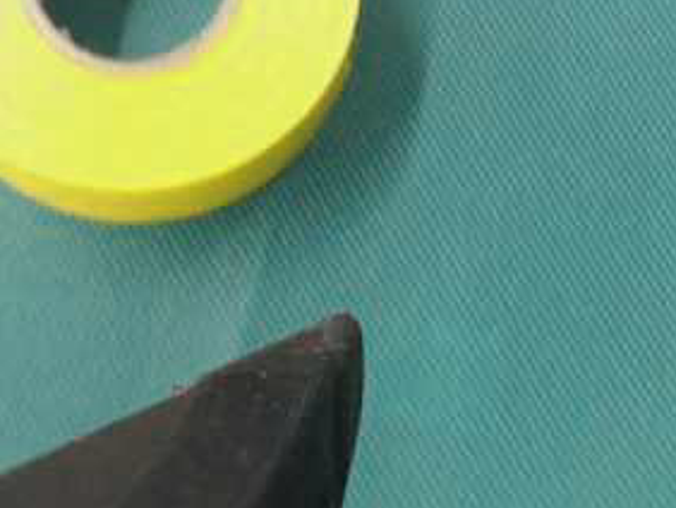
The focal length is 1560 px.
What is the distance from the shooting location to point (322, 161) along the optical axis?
263 mm

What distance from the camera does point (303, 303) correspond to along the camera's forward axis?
256 mm

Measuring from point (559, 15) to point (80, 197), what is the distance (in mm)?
90

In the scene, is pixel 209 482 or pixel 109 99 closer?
pixel 209 482

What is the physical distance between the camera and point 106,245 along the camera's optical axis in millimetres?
257

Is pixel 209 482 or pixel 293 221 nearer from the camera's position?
pixel 209 482

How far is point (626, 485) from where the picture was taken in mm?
252

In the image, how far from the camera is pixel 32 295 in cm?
25.4

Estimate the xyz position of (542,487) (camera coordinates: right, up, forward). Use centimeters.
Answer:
(3.3, -3.8, 25.1)

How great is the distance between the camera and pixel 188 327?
25.4cm

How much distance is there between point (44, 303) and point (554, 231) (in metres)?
0.09

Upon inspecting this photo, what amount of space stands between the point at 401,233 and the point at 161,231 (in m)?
0.04

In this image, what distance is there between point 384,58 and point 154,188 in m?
0.05

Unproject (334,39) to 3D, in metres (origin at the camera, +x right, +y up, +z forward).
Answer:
(-0.001, 0.034, 0.249)

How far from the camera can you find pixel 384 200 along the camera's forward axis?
0.860 ft

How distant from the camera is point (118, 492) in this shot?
9.8 cm

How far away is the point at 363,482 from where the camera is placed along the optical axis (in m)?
0.25

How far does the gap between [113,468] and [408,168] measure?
16.5 cm

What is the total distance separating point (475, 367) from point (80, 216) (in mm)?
70

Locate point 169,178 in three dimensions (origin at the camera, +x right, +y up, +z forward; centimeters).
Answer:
(-2.6, 1.2, 24.1)

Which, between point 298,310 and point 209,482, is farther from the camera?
point 298,310
